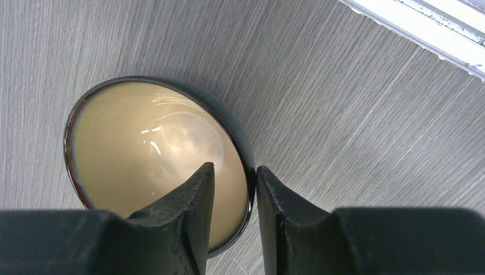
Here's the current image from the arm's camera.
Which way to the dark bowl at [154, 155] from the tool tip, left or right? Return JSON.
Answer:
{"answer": "left"}
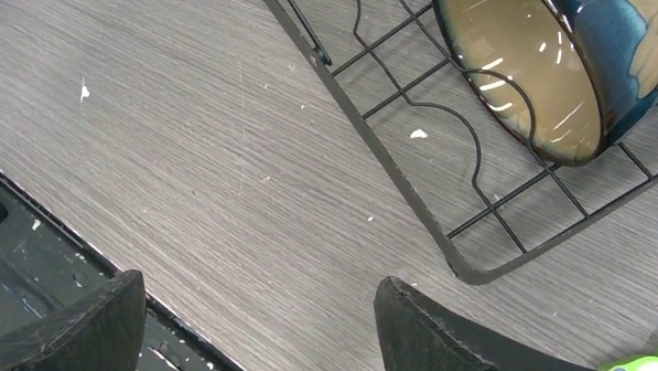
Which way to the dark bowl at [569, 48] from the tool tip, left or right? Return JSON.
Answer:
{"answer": "right"}
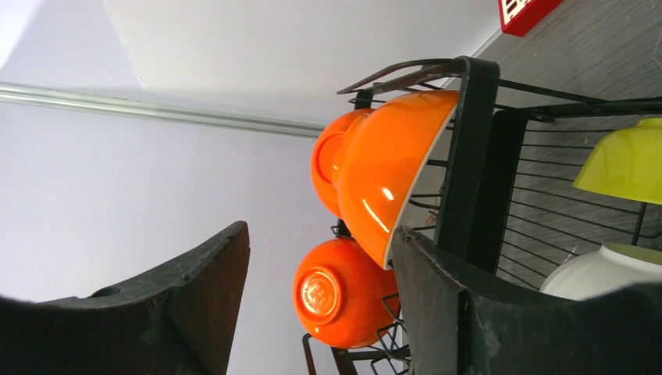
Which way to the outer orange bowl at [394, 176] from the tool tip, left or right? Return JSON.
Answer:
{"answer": "right"}
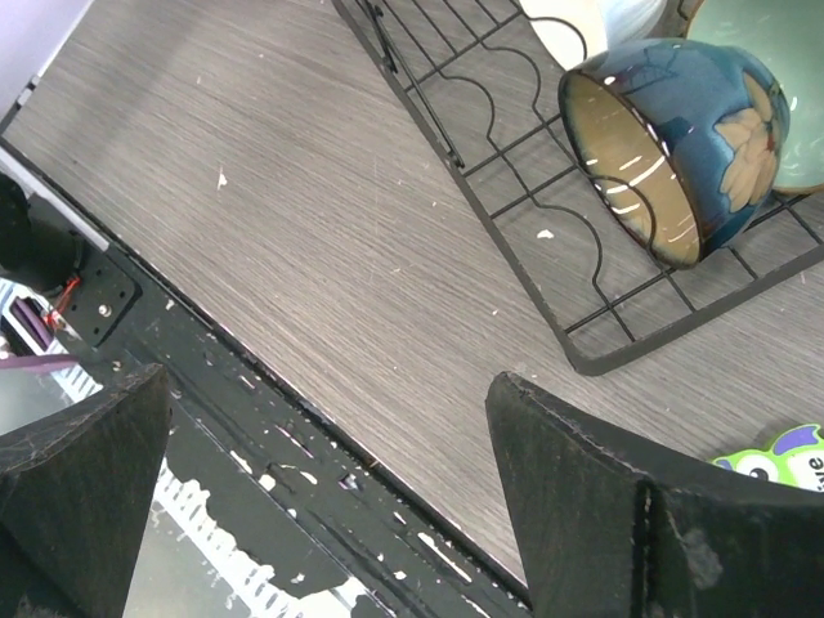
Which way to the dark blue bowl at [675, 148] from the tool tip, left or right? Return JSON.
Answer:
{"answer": "right"}
